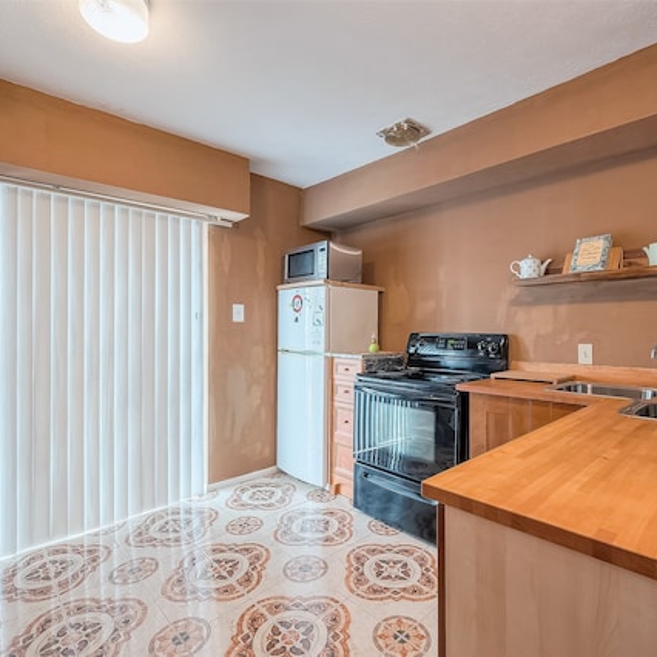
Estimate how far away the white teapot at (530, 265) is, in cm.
233.2
